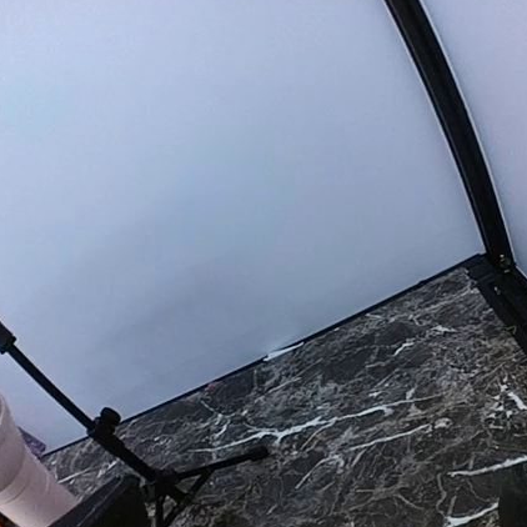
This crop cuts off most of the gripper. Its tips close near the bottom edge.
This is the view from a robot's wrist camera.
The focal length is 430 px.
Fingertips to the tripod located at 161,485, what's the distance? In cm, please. Looks like 38.9 centimetres.
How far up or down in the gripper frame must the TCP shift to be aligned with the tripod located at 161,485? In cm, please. Move 27.9 centimetres down.
